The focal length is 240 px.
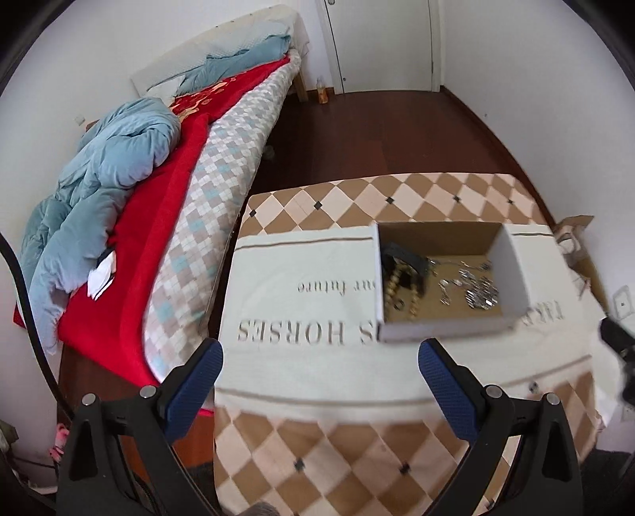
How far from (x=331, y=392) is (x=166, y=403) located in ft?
0.74

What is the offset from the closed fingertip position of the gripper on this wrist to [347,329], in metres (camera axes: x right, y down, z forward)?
(0.035, 0.039, 0.159)

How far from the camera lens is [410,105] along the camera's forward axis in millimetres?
1420

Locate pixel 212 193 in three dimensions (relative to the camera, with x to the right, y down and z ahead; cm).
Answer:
(-23.3, -16.6, 47.5)

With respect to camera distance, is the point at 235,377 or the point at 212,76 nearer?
the point at 235,377

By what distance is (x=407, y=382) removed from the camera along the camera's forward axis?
0.24 meters

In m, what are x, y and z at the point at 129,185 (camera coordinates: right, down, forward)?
(-0.541, -0.241, 0.510)

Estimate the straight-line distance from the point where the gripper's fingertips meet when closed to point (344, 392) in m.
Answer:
0.16

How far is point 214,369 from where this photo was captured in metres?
0.10

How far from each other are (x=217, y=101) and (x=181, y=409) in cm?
115.2

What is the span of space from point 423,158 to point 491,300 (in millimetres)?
1066

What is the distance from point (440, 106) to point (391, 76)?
0.51 m

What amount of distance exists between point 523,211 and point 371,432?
437 mm

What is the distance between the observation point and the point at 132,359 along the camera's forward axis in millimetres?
287

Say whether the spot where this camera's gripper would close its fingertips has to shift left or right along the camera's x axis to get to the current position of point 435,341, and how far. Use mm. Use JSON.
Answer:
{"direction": "right", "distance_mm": 55}

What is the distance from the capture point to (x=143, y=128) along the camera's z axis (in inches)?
18.07

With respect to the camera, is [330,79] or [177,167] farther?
[330,79]

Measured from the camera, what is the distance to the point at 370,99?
155.4 centimetres

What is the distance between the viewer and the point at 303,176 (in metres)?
1.15

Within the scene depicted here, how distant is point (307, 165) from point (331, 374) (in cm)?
113.8

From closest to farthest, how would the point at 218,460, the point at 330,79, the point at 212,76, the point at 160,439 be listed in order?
the point at 160,439 → the point at 218,460 → the point at 212,76 → the point at 330,79

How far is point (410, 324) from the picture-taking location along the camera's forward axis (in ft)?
0.70

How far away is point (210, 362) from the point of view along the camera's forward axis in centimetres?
9.6

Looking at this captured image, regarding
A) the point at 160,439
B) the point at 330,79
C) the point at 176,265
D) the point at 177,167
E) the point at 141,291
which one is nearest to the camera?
the point at 160,439

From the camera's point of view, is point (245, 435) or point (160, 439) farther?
point (245, 435)

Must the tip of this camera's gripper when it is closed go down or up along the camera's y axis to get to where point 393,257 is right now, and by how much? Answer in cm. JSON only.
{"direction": "up", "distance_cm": 4.8}

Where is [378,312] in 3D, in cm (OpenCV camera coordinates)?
(5.5, 4.1, 22.1)
